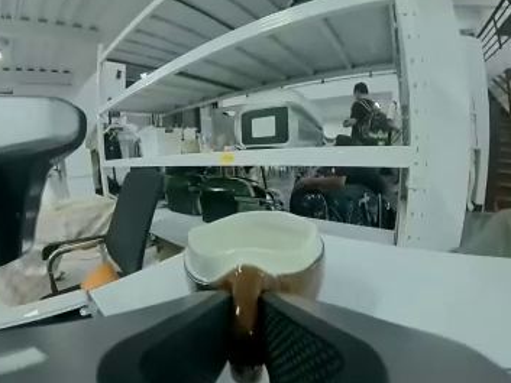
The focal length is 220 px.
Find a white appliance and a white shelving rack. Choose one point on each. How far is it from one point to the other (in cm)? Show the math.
White appliance: at (278, 119), depth ~ 78.4 cm
White shelving rack: at (268, 44), depth ~ 70.5 cm
Difference across the image ~ 26.8 cm
Depth difference = 78.4 - 70.5 = 7.9 cm
Total distance = sqrt(difference across the image**2 + depth difference**2) = sqrt(26.8**2 + 7.9**2) = 27.9 cm
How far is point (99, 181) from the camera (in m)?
3.839
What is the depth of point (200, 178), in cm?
130.5
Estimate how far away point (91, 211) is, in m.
1.155
